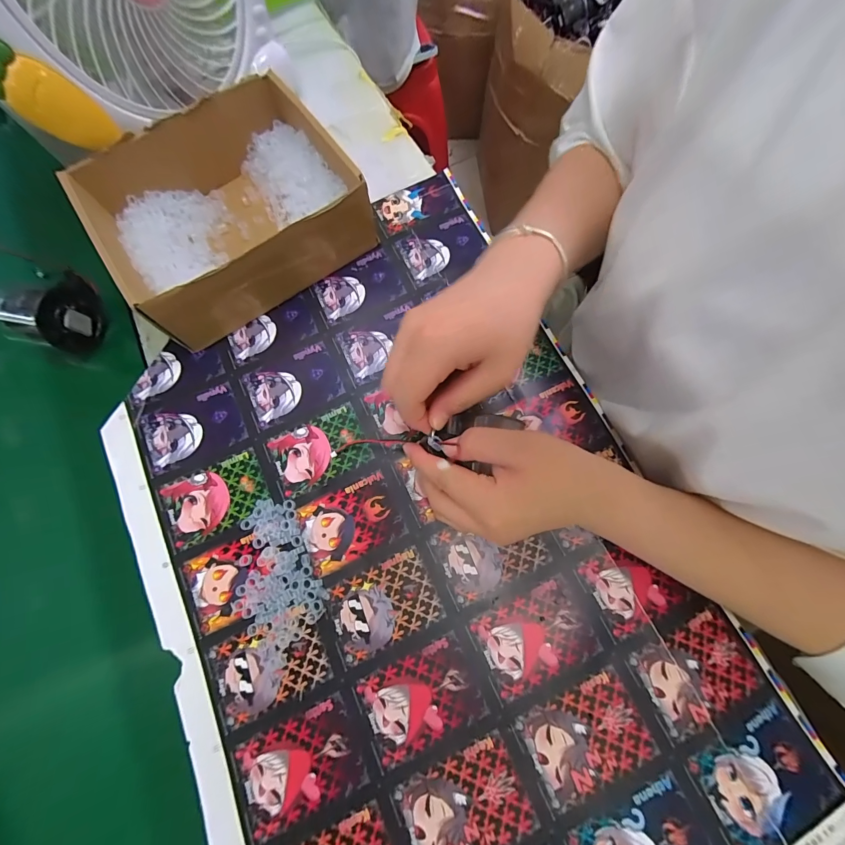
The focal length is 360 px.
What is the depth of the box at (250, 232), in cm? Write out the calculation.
Edges: (108, 271), (338, 143)
Real size ≈ 24.4 cm
Size in the image = sqrt((338 - 108)^2 + (271 - 143)^2) = 263 px
Depth = focal length * real size / size in the image = 360 * 24.4 / 263 = 33.4 cm
